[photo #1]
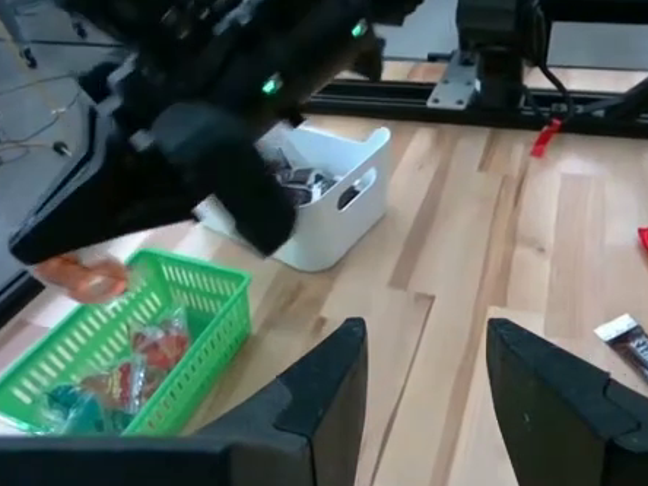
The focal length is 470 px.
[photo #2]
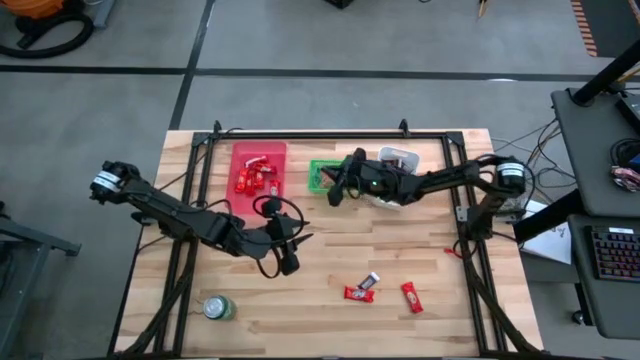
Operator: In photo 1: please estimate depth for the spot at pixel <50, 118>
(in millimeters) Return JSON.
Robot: {"estimate_mm": 3031}
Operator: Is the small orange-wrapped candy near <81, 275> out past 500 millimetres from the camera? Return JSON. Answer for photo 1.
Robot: {"estimate": false}
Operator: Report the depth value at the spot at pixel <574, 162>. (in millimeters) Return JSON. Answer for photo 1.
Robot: {"estimate_mm": 480}
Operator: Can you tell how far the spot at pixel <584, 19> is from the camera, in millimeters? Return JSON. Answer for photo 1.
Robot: {"estimate_mm": 721}
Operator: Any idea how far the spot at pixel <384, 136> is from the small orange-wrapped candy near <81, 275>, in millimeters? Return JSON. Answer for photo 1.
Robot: {"estimate_mm": 277}
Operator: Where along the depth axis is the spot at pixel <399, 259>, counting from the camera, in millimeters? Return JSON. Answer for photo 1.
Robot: {"estimate_mm": 421}
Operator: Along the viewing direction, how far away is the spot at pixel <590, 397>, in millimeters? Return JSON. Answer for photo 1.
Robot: {"estimate_mm": 63}
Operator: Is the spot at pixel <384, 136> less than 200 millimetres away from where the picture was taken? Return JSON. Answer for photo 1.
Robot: {"estimate": false}
